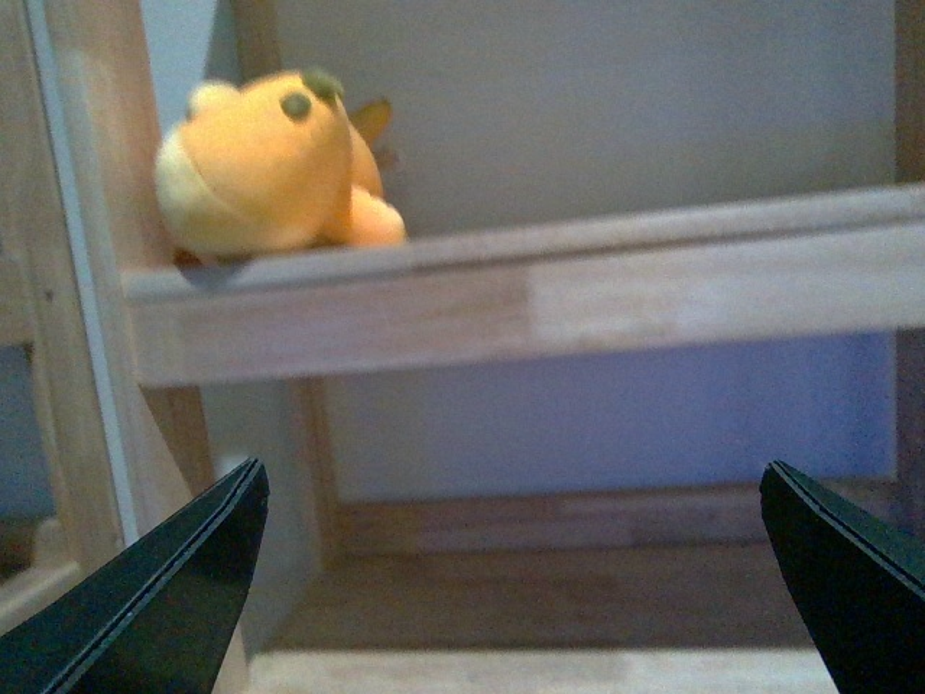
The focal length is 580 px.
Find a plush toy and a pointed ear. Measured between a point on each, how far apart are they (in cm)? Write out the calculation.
Plush toy: at (268, 169), depth ≈ 31.8 cm
Pointed ear: at (213, 94), depth ≈ 33.8 cm
Offset across the image ≈ 6.5 cm
Depth offset = 33.8 - 31.8 = 2.0 cm
Straight-line distance = sqrt(offset across the image^2 + depth offset^2) = sqrt(6.5^2 + 2.0^2) = 6.8 cm
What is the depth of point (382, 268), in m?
0.315
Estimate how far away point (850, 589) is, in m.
0.079
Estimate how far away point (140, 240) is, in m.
0.351
